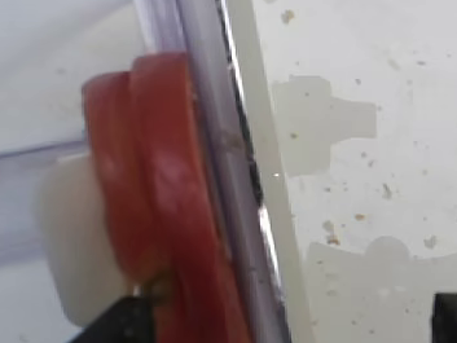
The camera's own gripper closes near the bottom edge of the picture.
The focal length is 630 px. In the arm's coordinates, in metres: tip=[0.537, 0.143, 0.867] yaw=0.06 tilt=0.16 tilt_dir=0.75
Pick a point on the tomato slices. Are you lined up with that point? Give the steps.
Tomato slices: pixel (166, 238)
Going straight down, the gripper lands at: (257, 210)
Offset right in the image ≈ -0.025 m
Offset up in the image ≈ 0.012 m (measured in the arm's xy plane; from this camera angle, the point appears below the landing spot)
Image right, in the arm's axes = (cos(yaw), sin(yaw)) = (cos(0.06), sin(0.06)) = (0.998, 0.060)
Image up, in the arm's axes = (-sin(yaw), cos(yaw)) = (-0.060, 0.998)
Move = offset right × image right + offset up × image up = -0.025 × (0.998, 0.060) + 0.012 × (-0.060, 0.998) = (-0.026, 0.010) m
New position = tip + move = (0.537, 0.143) + (-0.026, 0.010) = (0.511, 0.153) m
Distance to move = √((-0.026)² + 0.010²) = 0.028 m
Lined up (within 0.02 m)? 0.028 ≥ 0.02, so no
